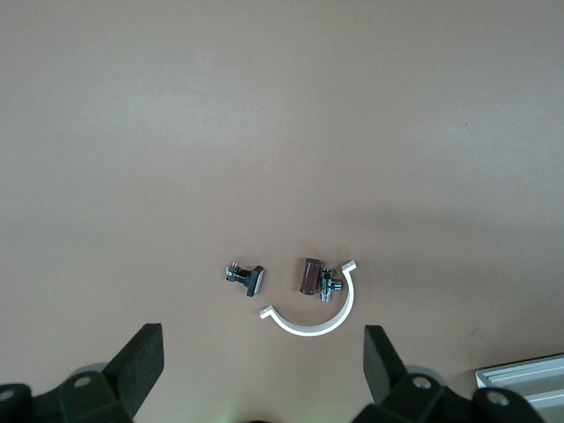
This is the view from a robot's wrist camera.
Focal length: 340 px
The spot at [263, 226] has a depth from the camera of 61.7 cm.
The camera is separated from the spot at [109, 17] by 56.4 cm.
In the comparison between the spot at [249, 300] and the spot at [383, 345], the closer to the camera is the spot at [383, 345].
The Euclidean distance from the spot at [263, 226] to the spot at [383, 345] measures 49.5 cm.
Measured from the camera, the spot at [111, 54] is 57.4 cm away.
